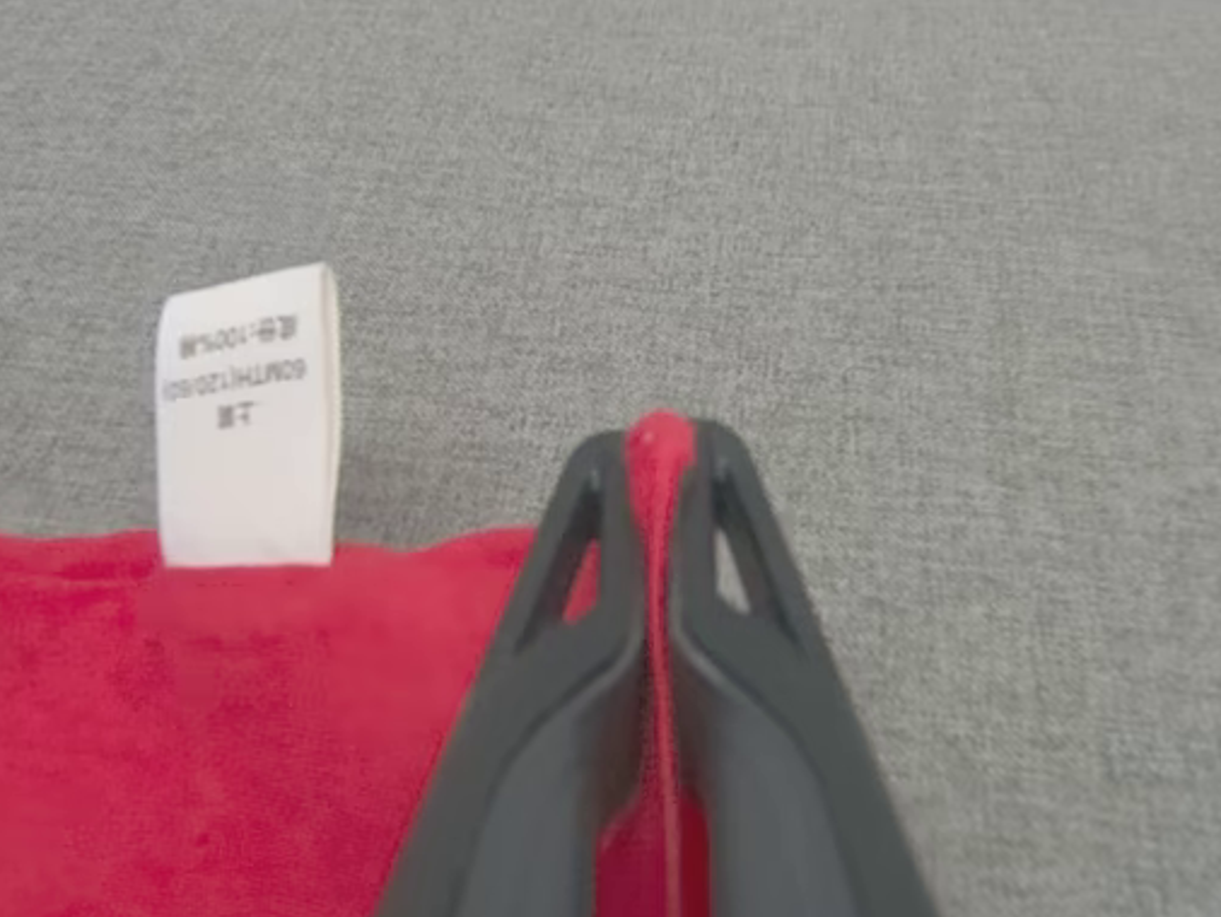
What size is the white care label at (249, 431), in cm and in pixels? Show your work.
Physical size ≈ 3.1 cm
Edge pixels: (249, 278), (249, 565)
Size in the image = 565 − 278 = 287 px
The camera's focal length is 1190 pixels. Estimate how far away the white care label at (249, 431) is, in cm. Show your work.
Distance from the camera = focal length × physical size / size in the image = 1190 × 3.1 / 287 = 12.9 cm
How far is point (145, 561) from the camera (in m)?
0.145
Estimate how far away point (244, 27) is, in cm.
23.9
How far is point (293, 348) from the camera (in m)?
0.127
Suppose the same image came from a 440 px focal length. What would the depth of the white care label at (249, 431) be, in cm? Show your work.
Distance from the camera = focal length × physical size / size in the image = 440 × 3.1 / 287 = 4.8 cm
